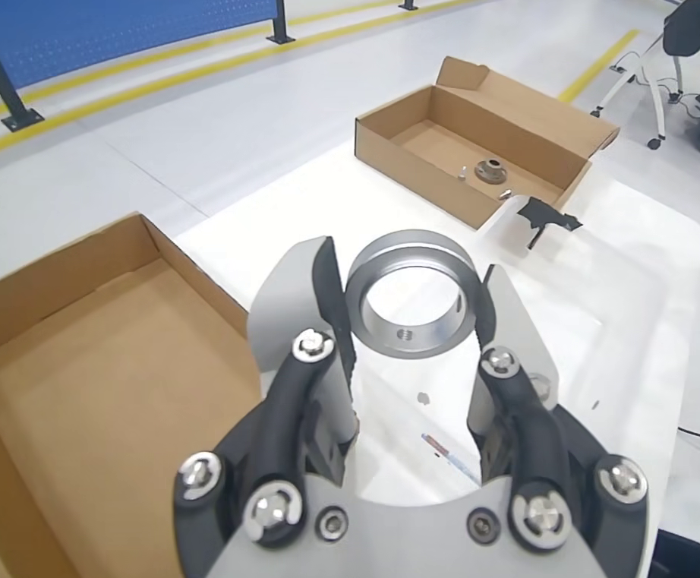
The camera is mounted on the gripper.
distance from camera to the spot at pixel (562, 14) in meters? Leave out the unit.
3.15
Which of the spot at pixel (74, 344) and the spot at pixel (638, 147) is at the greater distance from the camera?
spot at pixel (638, 147)
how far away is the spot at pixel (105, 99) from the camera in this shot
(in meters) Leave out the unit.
1.69
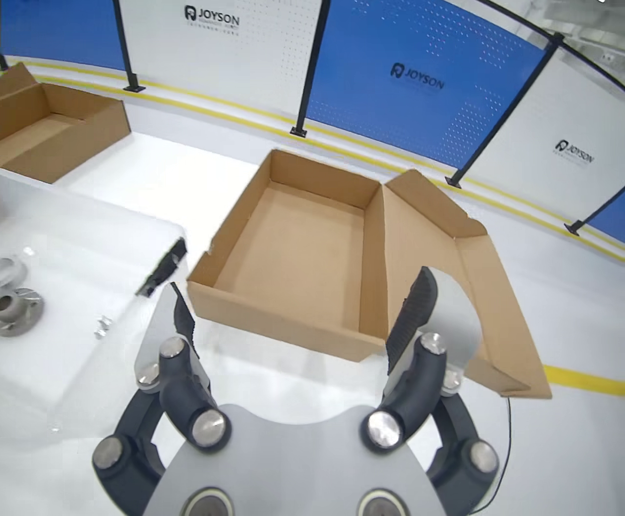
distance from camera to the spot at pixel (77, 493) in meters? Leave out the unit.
0.17
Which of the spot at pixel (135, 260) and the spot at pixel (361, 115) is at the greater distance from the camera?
spot at pixel (361, 115)
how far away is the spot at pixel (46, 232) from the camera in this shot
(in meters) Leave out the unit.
0.30
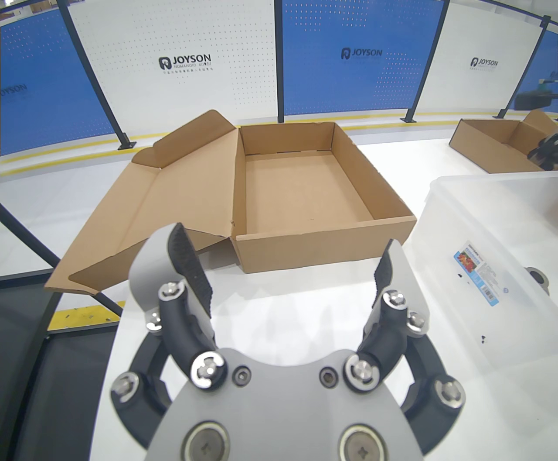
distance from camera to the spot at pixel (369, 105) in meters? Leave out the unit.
1.98
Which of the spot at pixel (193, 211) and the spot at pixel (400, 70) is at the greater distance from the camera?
spot at pixel (400, 70)
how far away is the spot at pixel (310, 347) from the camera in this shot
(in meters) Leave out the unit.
0.22
